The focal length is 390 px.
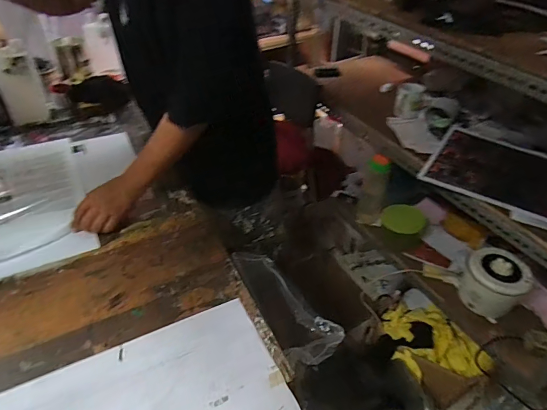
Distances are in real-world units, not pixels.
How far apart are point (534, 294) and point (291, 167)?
0.986 meters

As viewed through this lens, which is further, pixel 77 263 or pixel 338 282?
pixel 338 282

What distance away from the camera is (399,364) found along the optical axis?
125.1cm

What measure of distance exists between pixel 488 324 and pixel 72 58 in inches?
63.31

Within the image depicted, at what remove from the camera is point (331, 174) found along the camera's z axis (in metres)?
1.673

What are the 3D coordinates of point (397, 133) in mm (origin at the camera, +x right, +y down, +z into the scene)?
(404, -232, 1257)

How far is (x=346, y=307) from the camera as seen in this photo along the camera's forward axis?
1759 mm

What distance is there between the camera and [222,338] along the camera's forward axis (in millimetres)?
622

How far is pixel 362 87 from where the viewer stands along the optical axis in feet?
4.908

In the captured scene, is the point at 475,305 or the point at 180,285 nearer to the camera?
the point at 180,285

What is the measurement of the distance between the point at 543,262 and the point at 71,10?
4.105ft

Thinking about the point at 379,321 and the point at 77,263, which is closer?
the point at 77,263

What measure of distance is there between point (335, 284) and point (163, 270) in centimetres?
116.5

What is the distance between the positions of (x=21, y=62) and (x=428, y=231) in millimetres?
1355

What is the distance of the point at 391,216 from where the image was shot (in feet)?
4.584

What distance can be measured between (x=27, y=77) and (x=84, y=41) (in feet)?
1.029

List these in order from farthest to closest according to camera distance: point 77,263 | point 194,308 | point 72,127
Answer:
point 72,127, point 77,263, point 194,308

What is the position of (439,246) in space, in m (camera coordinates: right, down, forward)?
(0.562, 0.143, 1.301)

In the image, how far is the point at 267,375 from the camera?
1.869 ft

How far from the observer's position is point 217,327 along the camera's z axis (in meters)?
0.637

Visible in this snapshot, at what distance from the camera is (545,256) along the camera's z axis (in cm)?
86.8

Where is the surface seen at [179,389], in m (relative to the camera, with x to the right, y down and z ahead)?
(-0.136, 0.267, 0.561)

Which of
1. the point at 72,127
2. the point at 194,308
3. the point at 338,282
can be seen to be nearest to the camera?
the point at 194,308
